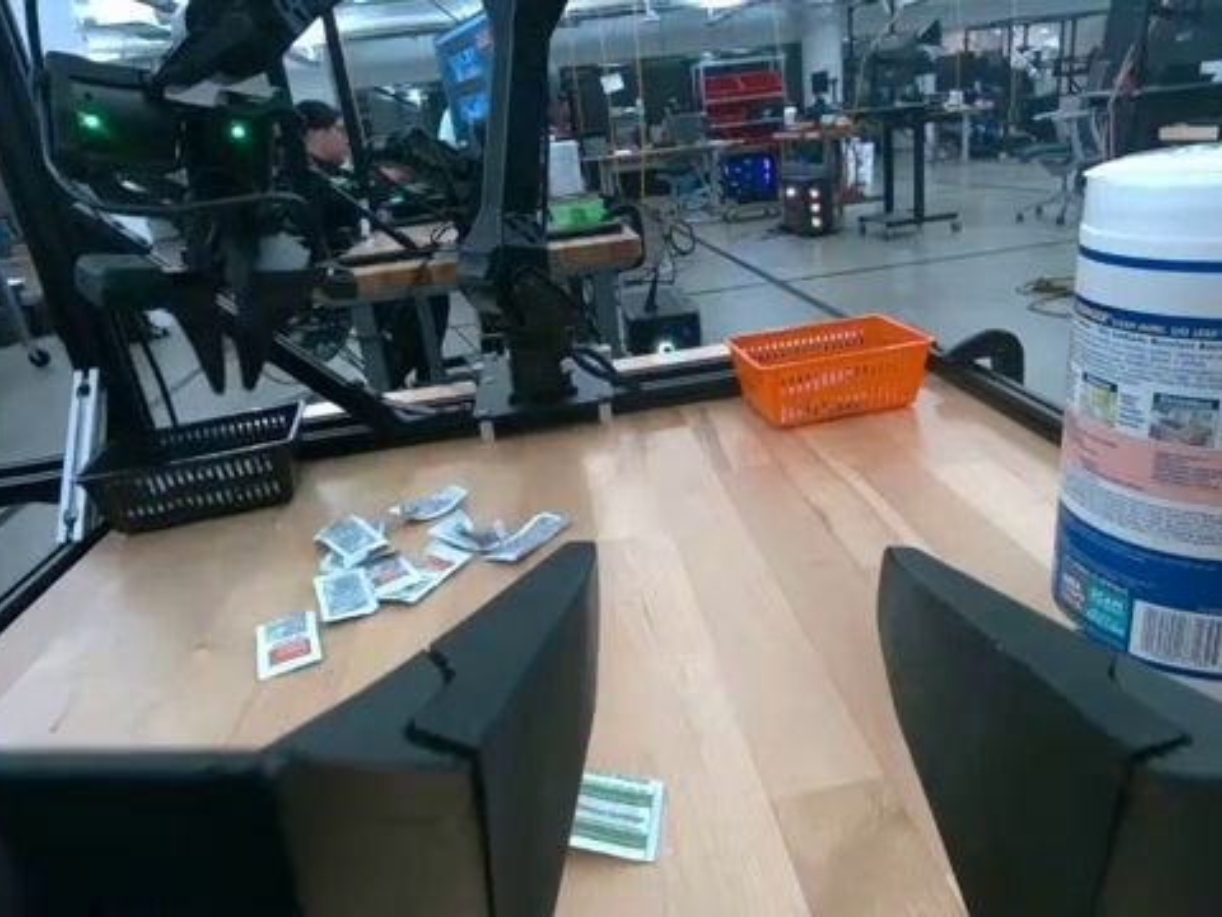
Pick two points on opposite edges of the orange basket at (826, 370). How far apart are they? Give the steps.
Physical size ≈ 15.3 cm
Opposite edges: (742, 384), (929, 355)
Apparent size = sqrt((929 - 742)^2 + (384 - 355)^2) = 189 px
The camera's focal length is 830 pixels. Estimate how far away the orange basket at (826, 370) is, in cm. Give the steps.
Distance = focal length * physical size / apparent size = 830 * 15.3 / 189 = 67.2 cm
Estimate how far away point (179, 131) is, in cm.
54.1
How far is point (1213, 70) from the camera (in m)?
2.865
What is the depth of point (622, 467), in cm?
63.5
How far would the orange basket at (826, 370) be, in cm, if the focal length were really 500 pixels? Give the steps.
Distance = focal length * physical size / apparent size = 500 * 15.3 / 189 = 40.5 cm
